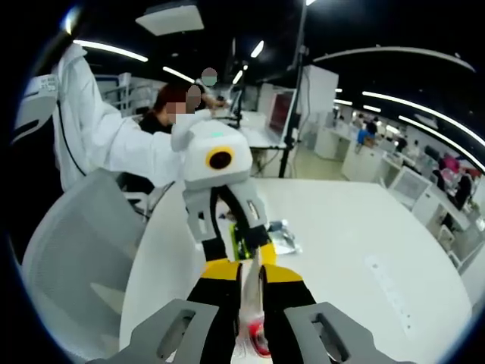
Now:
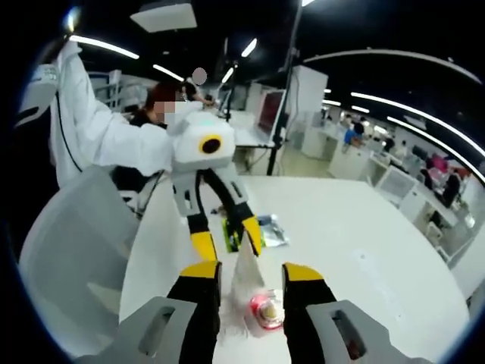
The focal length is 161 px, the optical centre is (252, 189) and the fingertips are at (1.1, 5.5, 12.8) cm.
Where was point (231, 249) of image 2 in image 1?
[239, 256]
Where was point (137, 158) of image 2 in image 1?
[149, 168]
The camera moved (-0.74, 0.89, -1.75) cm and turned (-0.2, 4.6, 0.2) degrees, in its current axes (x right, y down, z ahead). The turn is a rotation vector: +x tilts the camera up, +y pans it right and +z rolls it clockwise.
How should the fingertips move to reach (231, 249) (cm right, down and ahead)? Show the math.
Same point in image 1: (239, 256)
Lens distortion: small
With the camera's turn undone = (239, 256) rotated by (0.2, -4.6, -0.2) degrees = (226, 256)
Disparity in y = 256 - 249 = 7 px, too small to triangulate
Depth by eye: about 34.4 cm
Right of the camera: about -4.6 cm
Down from the camera: about 13.5 cm
Offset = (right, down, depth) - fingertips = (-4.6, 13.5, 34.4) - (1.1, 5.5, 12.8) = (-5.7, 8.0, 21.6) cm
Is that point where the fingertips would close? no
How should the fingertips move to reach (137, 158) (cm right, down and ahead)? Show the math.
Same point in image 1: (149, 168)
Lens distortion: too large to triangulate
Depth by eye: about 22.9 cm
Right of the camera: about -20.4 cm
Down from the camera: about -5.4 cm
Offset = (right, down, depth) - fingertips = (-20.4, -5.4, 22.9) - (1.1, 5.5, 12.8) = (-21.5, -10.9, 10.1) cm
Is that point where the fingertips would close? no
